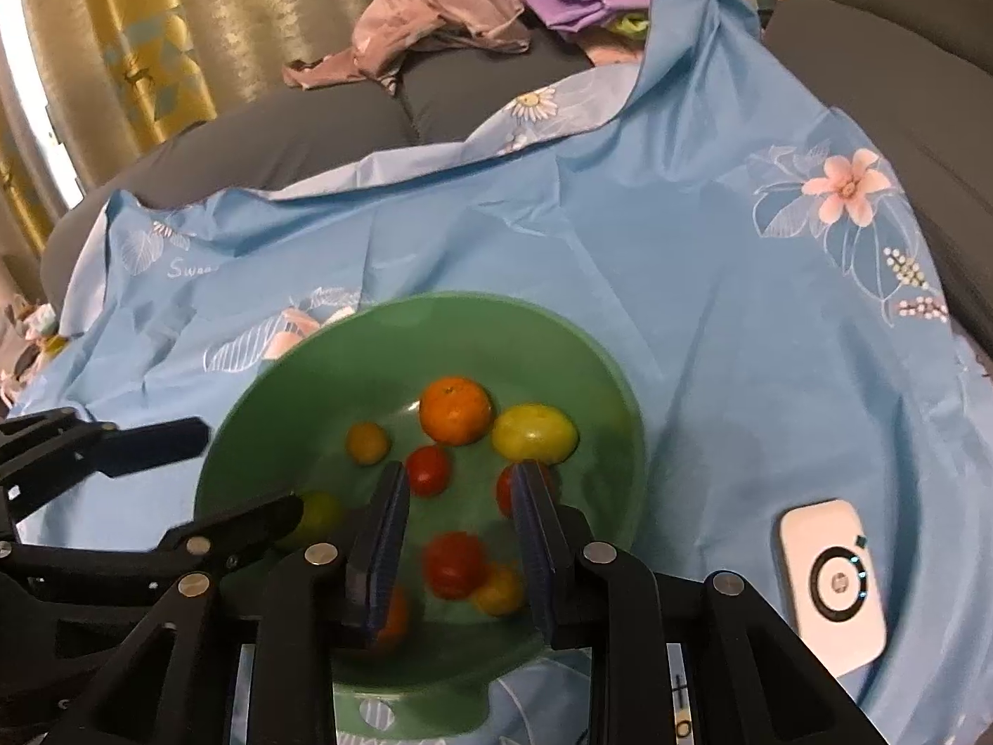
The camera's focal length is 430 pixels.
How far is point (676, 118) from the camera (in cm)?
44.6
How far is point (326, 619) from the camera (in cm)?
6.4
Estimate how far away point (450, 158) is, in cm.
50.5
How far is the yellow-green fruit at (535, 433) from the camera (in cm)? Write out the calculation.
Real size ≈ 4.6 cm
Edges: (492, 429), (577, 437)
Apparent size = √((577 - 492)² + (437 - 429)²) = 85 px
Depth = focal length · real size / apparent size = 430 · 4.6 / 85 = 23.3 cm
